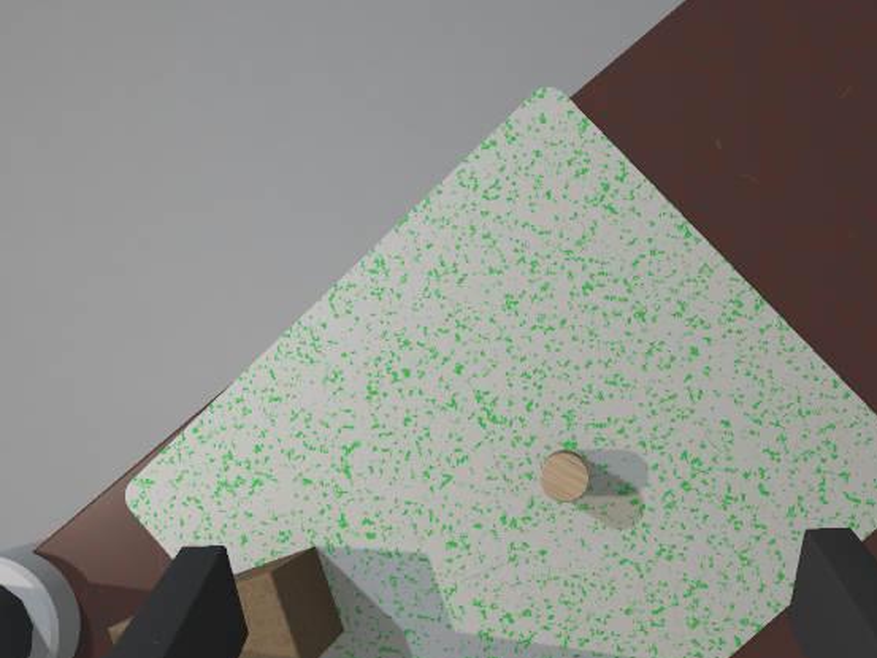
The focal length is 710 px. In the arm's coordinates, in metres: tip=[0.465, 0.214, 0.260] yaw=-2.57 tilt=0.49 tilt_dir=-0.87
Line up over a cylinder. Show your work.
Cylinder: pixel (565, 476)
Spot straight below the gripper: (546, 455)
Offset right in the picture ≈ 0.011 m
Offset up in the picture ≈ -0.009 m
Picture right, in the arm's axes = (cos(yaw), sin(yaw)) = (cos(-2.57), sin(-2.57)) = (-0.841, -0.541)
Picture up, in the arm's axes = (-sin(yaw), cos(yaw)) = (0.541, -0.841)
Move = offset right * picture right + offset up * picture up = 0.011 * (-0.841, -0.541) + (-0.009) * (0.541, -0.841) = (-0.014, 0.002) m
Target = tip + move = (0.465, 0.214) + (-0.014, 0.002) = (0.451, 0.216) m
Distance to move = sqrt((-0.014)^2 + 0.002^2) = 0.014 m
Lined up already (within 0.02 m)? 0.014 < 0.02, so yes
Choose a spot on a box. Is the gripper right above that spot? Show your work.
Box: pixel (279, 620)
Spot straight below the gripper: (546, 455)
Offset right in the picture ≈ -0.133 m
Offset up in the picture ≈ -0.073 m
Picture right, in the arm's axes = (cos(yaw), sin(yaw)) = (cos(-2.57), sin(-2.57)) = (-0.841, -0.541)
Picture up, in the arm's axes = (-sin(yaw), cos(yaw)) = (0.541, -0.841)
Move = offset right * picture right + offset up * picture up = -0.133 * (-0.841, -0.541) + (-0.073) * (0.541, -0.841) = (0.072, 0.133) m
Target = tip + move = (0.465, 0.214) + (0.072, 0.133) = (0.537, 0.347) m
Distance to move = sqrt(0.072^2 + 0.133^2) = 0.151 m
Lined up (within 0.02 m)? 0.151 >= 0.02, so no
